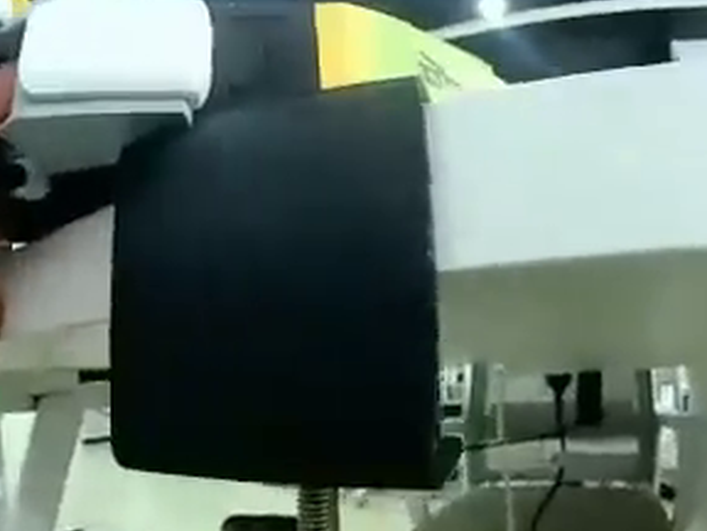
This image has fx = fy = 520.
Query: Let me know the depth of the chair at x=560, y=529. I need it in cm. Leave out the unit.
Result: 79
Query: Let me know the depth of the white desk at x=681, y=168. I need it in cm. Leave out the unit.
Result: 5
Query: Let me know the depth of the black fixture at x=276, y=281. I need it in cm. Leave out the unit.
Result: 7
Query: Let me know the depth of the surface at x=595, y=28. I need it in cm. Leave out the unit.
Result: 300
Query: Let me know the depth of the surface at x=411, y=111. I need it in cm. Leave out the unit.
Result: 7
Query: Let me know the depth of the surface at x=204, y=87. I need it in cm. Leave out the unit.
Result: 8
